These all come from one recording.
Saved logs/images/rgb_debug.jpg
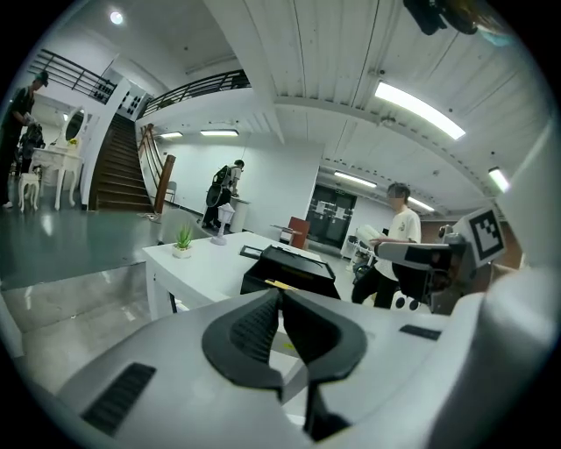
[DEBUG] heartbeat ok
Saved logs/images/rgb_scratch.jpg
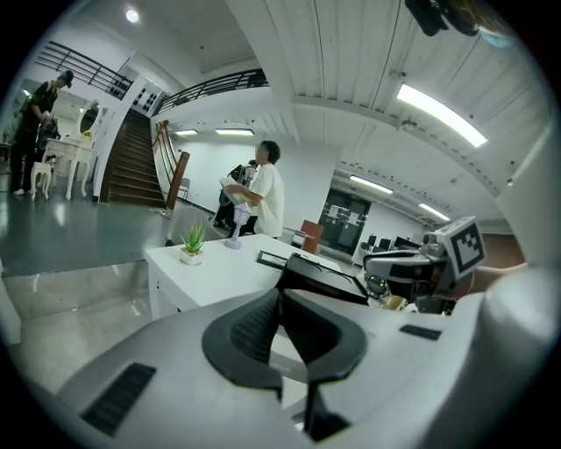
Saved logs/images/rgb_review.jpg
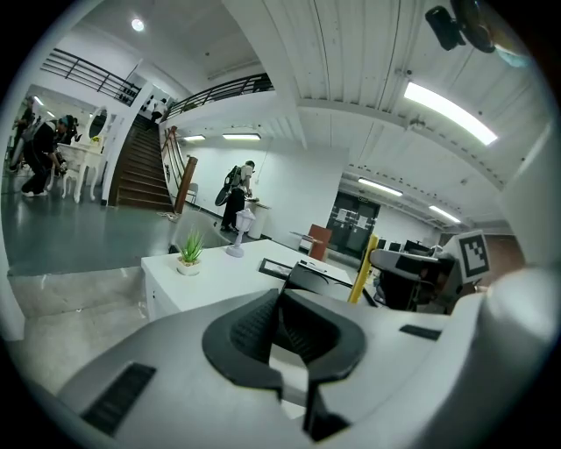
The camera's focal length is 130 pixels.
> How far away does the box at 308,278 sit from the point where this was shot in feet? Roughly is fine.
1
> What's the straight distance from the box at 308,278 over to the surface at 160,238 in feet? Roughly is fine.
6
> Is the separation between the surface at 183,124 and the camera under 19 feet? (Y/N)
Y
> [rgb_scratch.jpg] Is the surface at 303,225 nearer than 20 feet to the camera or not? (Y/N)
Y
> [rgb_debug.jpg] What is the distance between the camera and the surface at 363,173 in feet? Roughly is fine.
11
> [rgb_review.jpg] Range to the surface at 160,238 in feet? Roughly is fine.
4
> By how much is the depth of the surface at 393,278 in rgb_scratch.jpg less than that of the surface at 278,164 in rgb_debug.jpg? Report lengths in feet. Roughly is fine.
10
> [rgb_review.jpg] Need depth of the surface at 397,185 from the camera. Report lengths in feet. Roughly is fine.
10
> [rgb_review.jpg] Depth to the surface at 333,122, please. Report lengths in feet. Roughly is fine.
7
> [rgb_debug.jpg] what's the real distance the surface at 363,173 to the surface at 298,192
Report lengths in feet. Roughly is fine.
7
